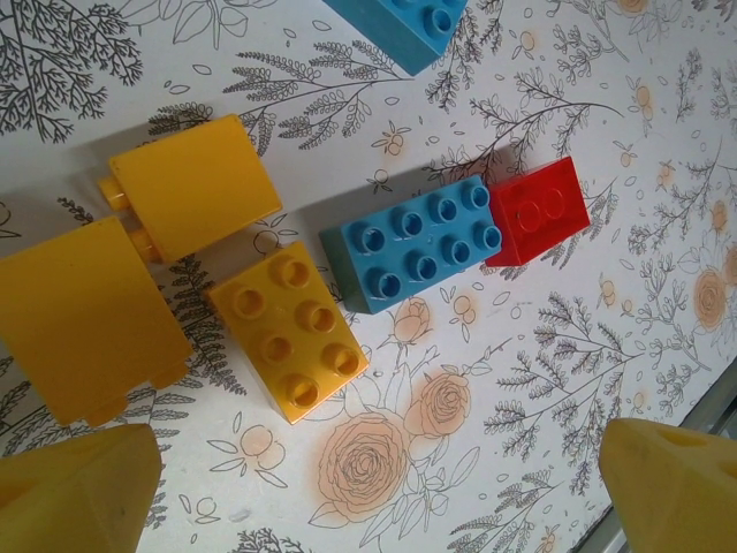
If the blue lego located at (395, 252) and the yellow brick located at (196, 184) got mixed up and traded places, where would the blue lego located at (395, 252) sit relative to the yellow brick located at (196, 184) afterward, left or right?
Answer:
Left.
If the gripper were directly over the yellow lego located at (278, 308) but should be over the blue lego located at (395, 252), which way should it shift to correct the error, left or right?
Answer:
Right.
